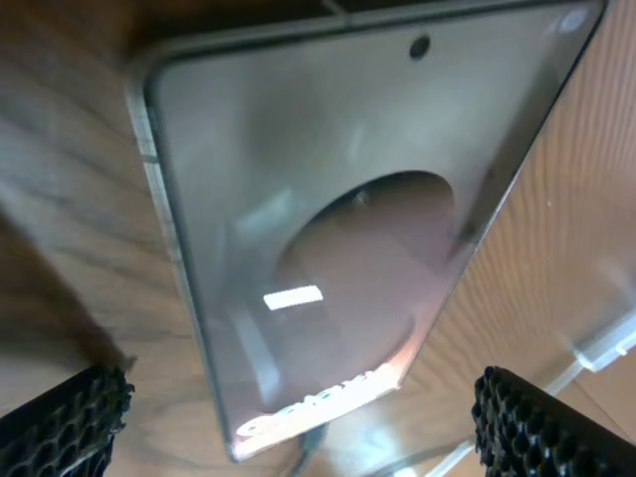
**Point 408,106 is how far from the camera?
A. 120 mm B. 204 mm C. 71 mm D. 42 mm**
C.

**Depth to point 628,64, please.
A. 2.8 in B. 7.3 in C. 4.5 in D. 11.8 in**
C.

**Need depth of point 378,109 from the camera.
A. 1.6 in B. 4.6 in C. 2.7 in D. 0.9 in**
C.

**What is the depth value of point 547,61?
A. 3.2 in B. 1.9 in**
A.

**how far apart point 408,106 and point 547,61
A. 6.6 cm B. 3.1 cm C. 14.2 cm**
B.

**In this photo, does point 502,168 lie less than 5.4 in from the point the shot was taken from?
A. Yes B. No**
A.

